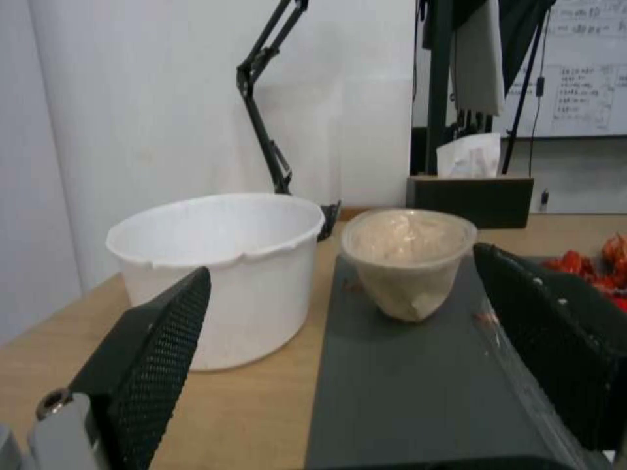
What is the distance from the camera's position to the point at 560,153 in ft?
8.03

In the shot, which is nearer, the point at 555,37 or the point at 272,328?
the point at 272,328

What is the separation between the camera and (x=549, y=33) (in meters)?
2.13

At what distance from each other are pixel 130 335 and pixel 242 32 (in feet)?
2.44

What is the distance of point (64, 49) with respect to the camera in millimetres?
765

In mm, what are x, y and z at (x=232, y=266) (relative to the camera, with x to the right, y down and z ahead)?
(-66, 17, 264)

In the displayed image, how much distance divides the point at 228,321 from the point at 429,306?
0.689 feet

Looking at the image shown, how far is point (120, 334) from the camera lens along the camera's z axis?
8.4 cm

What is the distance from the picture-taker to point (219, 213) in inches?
17.77

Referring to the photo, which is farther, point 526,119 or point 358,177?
point 526,119

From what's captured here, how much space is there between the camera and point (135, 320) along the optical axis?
8.7cm

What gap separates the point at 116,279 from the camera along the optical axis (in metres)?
0.49

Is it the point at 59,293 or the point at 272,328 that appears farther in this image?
the point at 59,293

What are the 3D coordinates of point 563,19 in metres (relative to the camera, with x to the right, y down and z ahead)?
(1.680, -1.101, 2.109)

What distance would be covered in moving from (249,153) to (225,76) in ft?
0.47

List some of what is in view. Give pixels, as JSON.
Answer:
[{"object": "cream bowl", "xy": [407, 261]}]

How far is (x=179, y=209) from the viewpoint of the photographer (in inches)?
16.66

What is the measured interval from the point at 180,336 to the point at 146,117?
0.82 m
